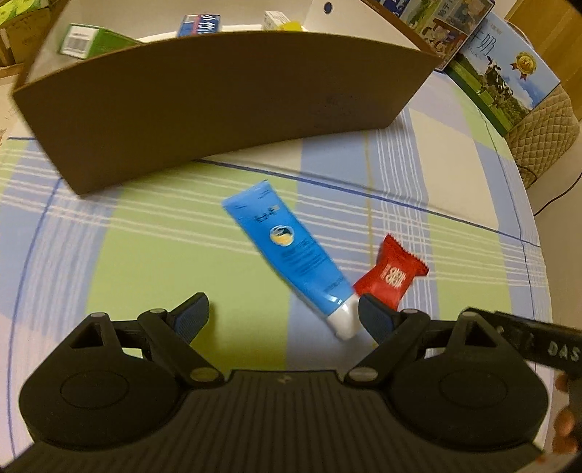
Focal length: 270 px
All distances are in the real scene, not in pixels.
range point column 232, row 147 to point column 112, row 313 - 16.2 centimetres
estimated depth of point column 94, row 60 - 8.8 centimetres
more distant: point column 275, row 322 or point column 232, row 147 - point column 232, row 147
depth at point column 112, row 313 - 15.4 centimetres
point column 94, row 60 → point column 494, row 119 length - 63.3 centimetres
